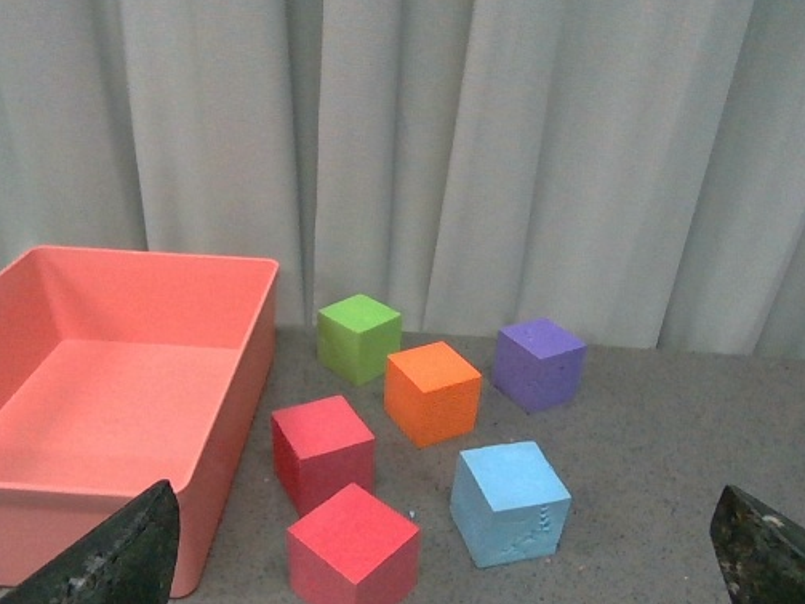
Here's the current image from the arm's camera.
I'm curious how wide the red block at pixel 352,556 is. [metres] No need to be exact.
0.08
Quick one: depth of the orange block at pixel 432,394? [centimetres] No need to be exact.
53
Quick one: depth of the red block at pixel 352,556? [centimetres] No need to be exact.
38
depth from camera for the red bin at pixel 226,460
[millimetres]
467
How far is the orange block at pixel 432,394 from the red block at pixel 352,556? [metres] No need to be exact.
0.19
